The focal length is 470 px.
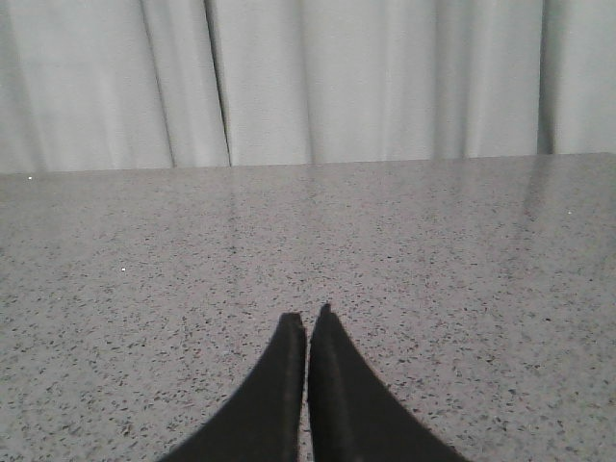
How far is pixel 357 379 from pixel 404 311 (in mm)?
219

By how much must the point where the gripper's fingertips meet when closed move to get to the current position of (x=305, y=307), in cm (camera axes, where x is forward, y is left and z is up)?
(18.5, 0.2, -2.8)

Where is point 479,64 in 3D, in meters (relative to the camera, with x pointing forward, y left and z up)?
(0.566, -0.203, 0.174)

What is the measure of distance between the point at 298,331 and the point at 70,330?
0.777ft

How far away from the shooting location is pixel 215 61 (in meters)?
0.569

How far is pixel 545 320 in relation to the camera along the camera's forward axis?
0.922ft

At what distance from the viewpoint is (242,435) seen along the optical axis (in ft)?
0.218

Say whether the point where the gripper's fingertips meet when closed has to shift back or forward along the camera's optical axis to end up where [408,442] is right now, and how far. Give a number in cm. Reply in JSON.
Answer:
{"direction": "back", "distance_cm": 5.0}

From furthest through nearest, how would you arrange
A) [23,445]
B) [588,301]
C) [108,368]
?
[588,301]
[108,368]
[23,445]

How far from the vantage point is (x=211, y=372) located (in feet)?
0.814

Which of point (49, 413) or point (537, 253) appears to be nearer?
point (49, 413)

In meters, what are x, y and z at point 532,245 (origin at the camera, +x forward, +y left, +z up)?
(0.373, -0.175, -0.027)

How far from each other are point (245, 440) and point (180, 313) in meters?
0.248

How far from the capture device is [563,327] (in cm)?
27.5

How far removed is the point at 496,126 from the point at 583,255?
27.8 centimetres

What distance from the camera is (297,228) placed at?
16.47 inches

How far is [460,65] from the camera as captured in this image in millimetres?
582

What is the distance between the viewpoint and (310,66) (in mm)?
595

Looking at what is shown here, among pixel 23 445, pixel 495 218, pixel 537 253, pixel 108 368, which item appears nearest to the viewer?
pixel 23 445

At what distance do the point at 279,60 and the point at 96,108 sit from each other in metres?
0.227

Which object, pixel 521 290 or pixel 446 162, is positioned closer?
pixel 521 290

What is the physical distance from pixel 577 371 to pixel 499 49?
0.423 metres

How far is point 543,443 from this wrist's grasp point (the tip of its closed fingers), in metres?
0.146

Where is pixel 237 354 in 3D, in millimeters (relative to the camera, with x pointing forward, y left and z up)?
(261, 39, -78)

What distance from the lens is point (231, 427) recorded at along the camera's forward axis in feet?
0.224

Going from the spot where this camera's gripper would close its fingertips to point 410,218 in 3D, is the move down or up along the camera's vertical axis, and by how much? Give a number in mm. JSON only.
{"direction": "up", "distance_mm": 27}
